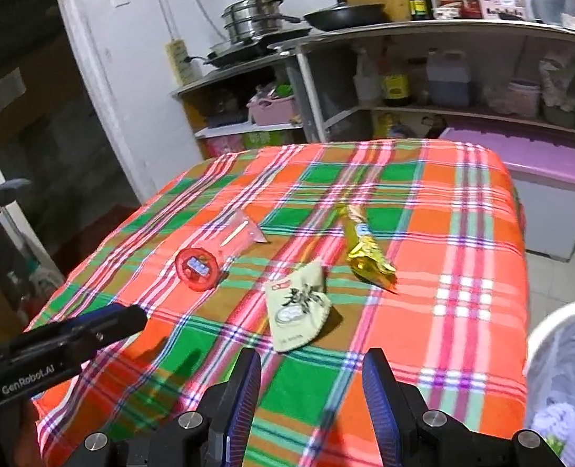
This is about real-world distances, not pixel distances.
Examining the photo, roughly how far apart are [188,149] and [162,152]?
0.133 metres

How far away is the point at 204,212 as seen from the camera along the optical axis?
0.464 meters

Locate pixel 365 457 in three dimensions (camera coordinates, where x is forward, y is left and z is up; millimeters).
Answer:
(141, -41, -120)

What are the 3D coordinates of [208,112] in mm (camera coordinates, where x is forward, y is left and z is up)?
(1508, 393, 607)

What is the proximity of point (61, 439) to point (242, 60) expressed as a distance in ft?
4.177

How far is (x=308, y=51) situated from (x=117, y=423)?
110.9 cm

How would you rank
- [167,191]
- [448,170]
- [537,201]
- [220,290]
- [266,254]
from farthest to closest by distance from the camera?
[537,201] > [167,191] > [448,170] > [266,254] > [220,290]

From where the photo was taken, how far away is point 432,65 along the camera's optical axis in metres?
0.953

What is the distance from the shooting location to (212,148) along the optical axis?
5.160 feet

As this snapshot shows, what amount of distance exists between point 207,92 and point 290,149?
3.696 ft

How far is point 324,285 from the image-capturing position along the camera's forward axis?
0.267 m

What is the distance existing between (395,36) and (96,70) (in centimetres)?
122.6

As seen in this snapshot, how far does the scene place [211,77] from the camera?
1.215 meters

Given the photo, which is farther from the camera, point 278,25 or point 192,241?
point 278,25

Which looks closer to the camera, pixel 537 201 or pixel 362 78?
pixel 537 201

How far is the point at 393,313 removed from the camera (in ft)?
0.720

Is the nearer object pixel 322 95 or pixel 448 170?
pixel 448 170

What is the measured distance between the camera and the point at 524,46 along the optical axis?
785 millimetres

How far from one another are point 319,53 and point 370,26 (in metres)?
0.326

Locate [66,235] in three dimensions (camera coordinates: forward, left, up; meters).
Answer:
(2.455, 2.009, 0.058)

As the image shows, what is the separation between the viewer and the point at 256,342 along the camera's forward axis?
23.7cm

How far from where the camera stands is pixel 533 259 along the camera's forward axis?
2.703 ft

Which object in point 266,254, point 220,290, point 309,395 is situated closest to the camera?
point 309,395
